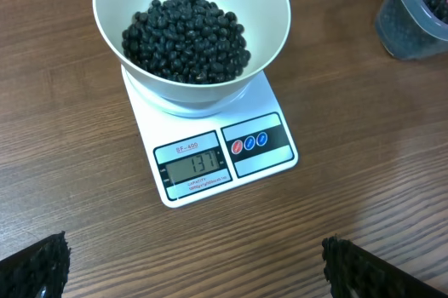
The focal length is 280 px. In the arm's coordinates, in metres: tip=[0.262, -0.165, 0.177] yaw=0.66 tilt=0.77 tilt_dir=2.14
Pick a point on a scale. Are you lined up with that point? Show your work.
Scale: at (218, 144)
Spot straight below the gripper: (185, 245)
Gap right in the image ≈ 0.032 m
Gap up in the image ≈ 0.099 m
Image right, in the arm's axes = (cos(yaw), sin(yaw)) = (cos(0.66), sin(0.66)) = (0.790, 0.613)
Image up, in the arm's axes = (-sin(yaw), cos(yaw)) = (-0.613, 0.790)
Move = gap right * image right + gap up * image up = 0.032 * (0.790, 0.613) + 0.099 * (-0.613, 0.790) = (-0.035, 0.098) m
Target = tip + move = (0.262, -0.165) + (-0.035, 0.098) = (0.227, -0.067) m
Distance to move = sqrt((-0.035)^2 + 0.098^2) = 0.104 m
Lined up (within 0.02 m)? 0.104 >= 0.02, so no
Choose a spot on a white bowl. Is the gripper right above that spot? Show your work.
White bowl: at (264, 15)
Spot straight below the gripper: (185, 245)
Gap right in the image ≈ 0.071 m
Gap up in the image ≈ 0.218 m
Image right, in the arm's axes = (cos(yaw), sin(yaw)) = (cos(0.66), sin(0.66)) = (0.790, 0.613)
Image up, in the arm's axes = (-sin(yaw), cos(yaw)) = (-0.613, 0.790)
Move = gap right * image right + gap up * image up = 0.071 * (0.790, 0.613) + 0.218 * (-0.613, 0.790) = (-0.078, 0.216) m
Target = tip + move = (0.262, -0.165) + (-0.078, 0.216) = (0.184, 0.051) m
Distance to move = sqrt((-0.078)^2 + 0.216^2) = 0.230 m
Lined up (within 0.02 m)? 0.230 >= 0.02, so no
